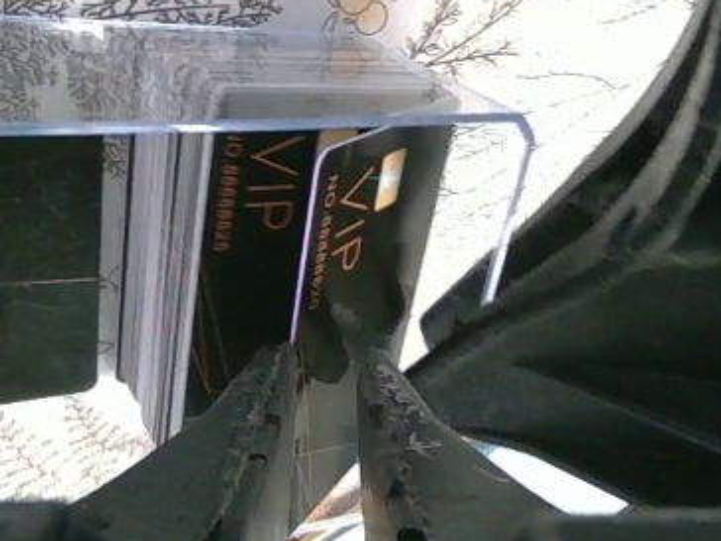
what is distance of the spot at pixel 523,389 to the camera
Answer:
approximately 6.4 in
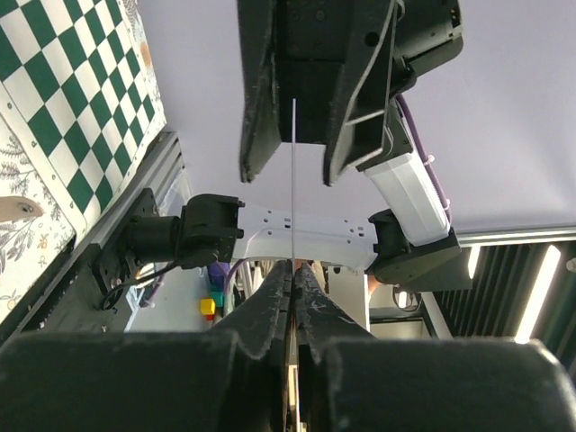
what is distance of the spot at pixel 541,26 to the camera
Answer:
approximately 25.3 in
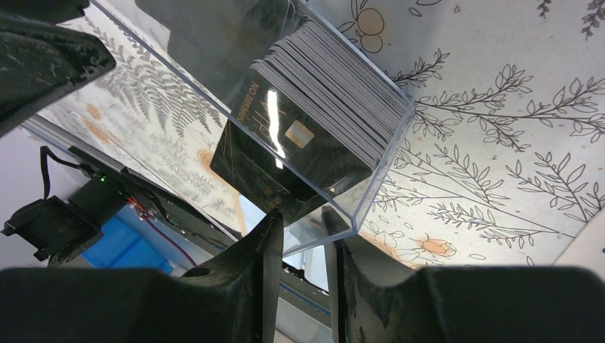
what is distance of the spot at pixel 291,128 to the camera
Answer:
approximately 4.2 in
